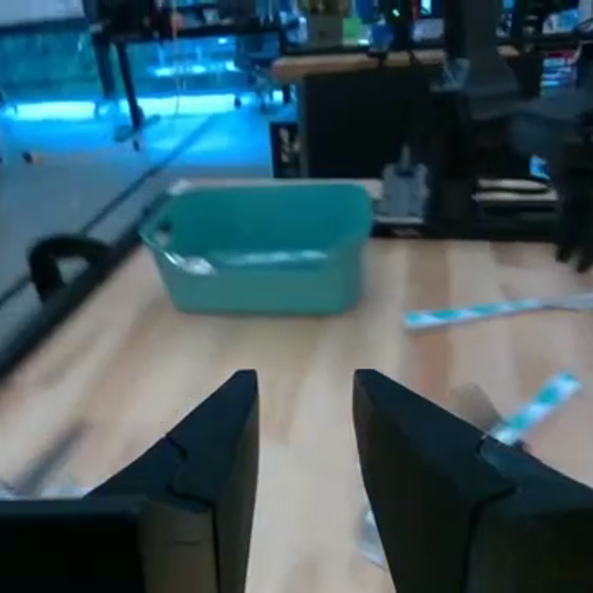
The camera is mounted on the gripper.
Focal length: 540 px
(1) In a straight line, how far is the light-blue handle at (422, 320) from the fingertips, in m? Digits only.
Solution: 0.366
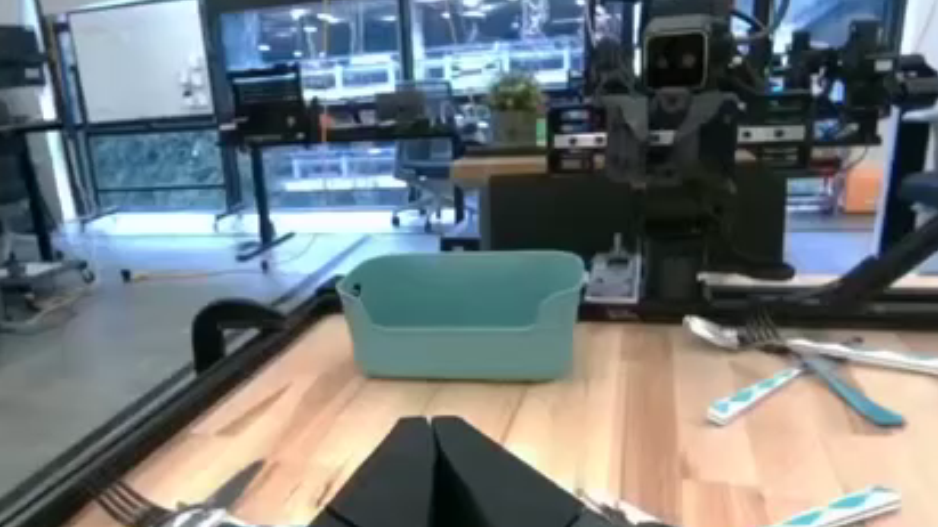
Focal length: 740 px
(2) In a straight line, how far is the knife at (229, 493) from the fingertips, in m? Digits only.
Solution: 0.387
